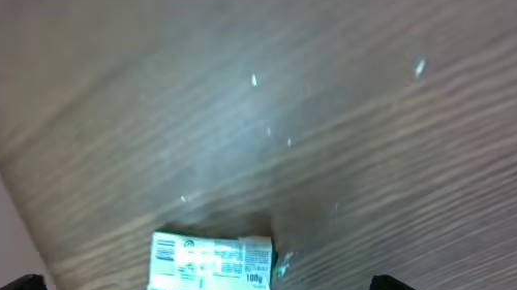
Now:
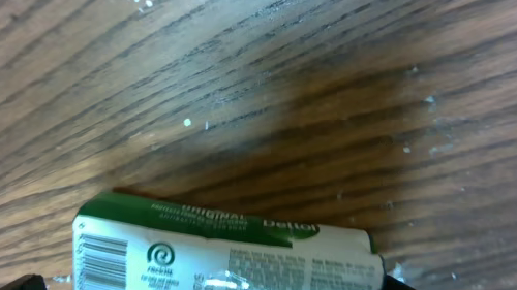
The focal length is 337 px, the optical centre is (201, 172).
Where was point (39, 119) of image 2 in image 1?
[118, 202]
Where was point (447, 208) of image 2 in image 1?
[284, 224]
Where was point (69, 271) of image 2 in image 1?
[126, 277]
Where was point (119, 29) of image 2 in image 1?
[154, 165]
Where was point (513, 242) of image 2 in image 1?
[311, 235]
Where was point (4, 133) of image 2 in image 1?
[100, 210]
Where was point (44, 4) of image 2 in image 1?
[125, 157]
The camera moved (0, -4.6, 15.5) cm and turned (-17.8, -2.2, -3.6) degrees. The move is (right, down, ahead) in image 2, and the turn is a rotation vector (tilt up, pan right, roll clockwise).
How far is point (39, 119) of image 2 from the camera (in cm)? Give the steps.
Match in image 1: (118, 202)
Lens distortion: small
Without the rotation = (118, 202) rotated by (17.8, 2.2, 3.6) degrees = (132, 91)
Parallax in x = 132 - 39 = 93 px
Pixels from centre = 132 - 201 = -69 px
Depth = (focal length × move right - pixels from centre × move ahead) / parallax = (337 × 0 - (-69) × 15.5) / 93 = (0 - (-1069.5)) / 93 = 1069.5 / 93 = 11.5 cm
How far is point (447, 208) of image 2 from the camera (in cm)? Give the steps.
Match in image 1: (284, 224)
Lens distortion: small
Without the rotation = (284, 224) rotated by (17.8, 2.2, 3.6) degrees = (298, 124)
Parallax in x = 298 - 447 = -149 px
Pixels from centre = 298 - 201 = 97 px
Depth = (focal length × move right - pixels from centre × move ahead) / parallax = (337 × 0 - 97 × 15.5) / (-149) = (0 - 1503.5) / (-149) = -1503.5 / (-149) = 10.1 cm
